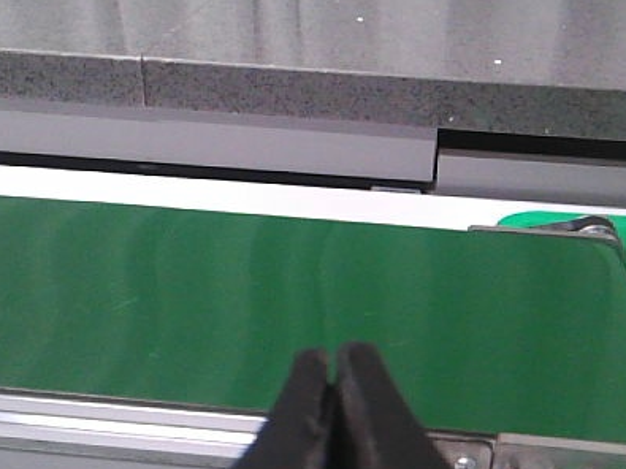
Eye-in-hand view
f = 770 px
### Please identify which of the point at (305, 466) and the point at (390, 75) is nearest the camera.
The point at (305, 466)

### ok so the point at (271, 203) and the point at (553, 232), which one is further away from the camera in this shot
The point at (271, 203)

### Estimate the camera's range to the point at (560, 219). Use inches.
About 18.0 inches

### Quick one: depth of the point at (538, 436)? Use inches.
About 10.2 inches

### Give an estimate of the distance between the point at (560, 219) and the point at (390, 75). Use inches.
About 5.8 inches

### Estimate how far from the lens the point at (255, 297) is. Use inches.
About 12.9 inches

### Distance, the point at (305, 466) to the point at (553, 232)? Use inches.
About 12.5 inches

